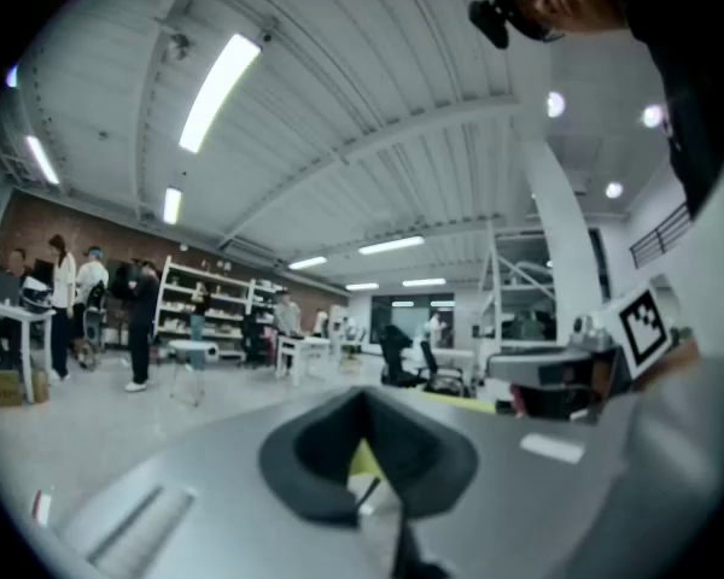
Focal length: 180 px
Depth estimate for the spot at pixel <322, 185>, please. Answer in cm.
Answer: Roughly 226.9 centimeters.
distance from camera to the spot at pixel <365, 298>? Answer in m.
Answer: Roughly 6.727 meters.
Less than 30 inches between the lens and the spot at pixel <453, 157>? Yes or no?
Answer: No.
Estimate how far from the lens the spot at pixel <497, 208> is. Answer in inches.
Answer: Roughly 87.5 inches.
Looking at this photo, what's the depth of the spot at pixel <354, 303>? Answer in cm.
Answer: Roughly 684.7 centimeters.
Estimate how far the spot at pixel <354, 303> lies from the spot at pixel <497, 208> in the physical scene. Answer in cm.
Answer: Roughly 546.6 centimeters.
